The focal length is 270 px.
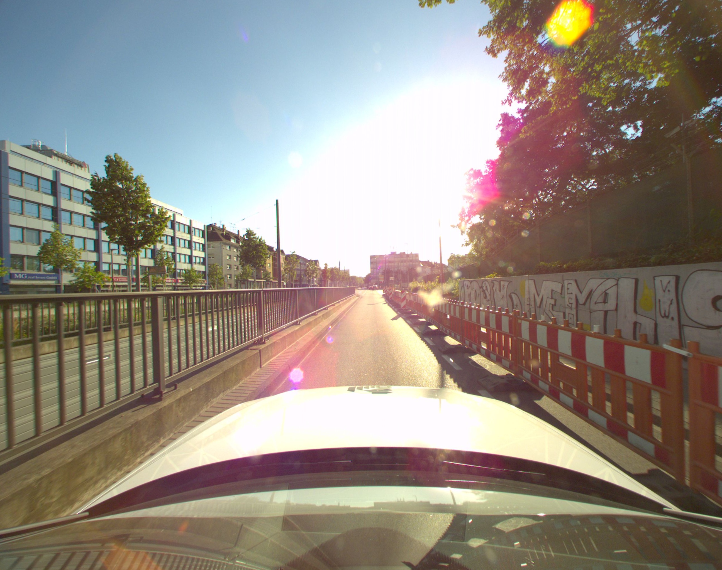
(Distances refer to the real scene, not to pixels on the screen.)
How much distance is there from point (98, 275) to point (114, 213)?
1478 inches

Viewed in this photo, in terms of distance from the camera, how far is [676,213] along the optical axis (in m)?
5.80

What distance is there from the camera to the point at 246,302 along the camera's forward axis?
452 centimetres

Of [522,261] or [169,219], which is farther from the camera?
[522,261]

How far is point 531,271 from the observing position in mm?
8623

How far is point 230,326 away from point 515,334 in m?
4.27

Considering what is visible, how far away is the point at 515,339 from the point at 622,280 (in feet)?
9.97

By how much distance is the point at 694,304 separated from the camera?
4055 mm

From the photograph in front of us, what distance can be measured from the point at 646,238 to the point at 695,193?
4.05ft

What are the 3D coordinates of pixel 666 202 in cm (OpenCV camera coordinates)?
(666, -177, 598)

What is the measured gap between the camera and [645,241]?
255 inches

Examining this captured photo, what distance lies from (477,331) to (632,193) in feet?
18.6

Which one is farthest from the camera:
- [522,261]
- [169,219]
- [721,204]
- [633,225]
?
[522,261]

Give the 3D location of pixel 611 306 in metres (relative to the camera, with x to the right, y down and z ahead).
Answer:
(4.94, 0.47, 5.43)

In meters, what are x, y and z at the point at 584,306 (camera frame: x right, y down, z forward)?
(4.98, 0.53, 6.16)

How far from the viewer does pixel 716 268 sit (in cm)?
377

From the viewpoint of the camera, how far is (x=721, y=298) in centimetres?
374

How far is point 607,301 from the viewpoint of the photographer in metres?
5.55

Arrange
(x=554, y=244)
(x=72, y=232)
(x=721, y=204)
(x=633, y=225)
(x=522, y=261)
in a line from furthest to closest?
(x=72, y=232)
(x=522, y=261)
(x=554, y=244)
(x=633, y=225)
(x=721, y=204)

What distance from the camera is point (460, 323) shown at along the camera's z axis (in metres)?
6.33

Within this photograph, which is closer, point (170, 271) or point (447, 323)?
point (447, 323)

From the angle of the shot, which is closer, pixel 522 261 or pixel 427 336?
pixel 427 336

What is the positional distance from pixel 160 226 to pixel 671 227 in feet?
50.5
